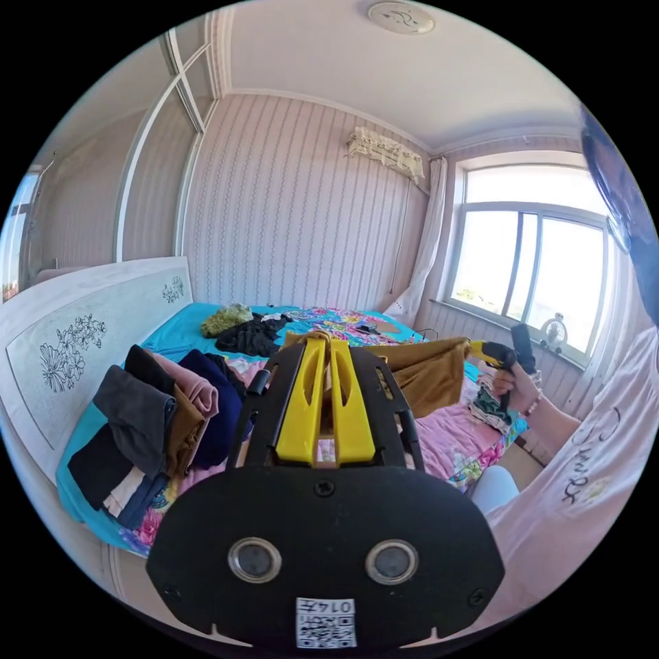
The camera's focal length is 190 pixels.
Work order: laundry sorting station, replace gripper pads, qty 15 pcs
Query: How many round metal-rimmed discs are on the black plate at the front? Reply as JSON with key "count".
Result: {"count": 2}
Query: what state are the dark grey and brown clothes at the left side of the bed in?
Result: folded and piled up
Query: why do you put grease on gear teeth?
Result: Grease cuts friction and wear between the teeth as they mesh.
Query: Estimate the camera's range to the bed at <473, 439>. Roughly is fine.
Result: approx. 67 cm
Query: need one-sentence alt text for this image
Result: Fisheye view of a person using yellow-jawed grippers to handle a brown garment over a bed with clothes on it.
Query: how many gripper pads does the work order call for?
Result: The work order calls for 15 pcs.
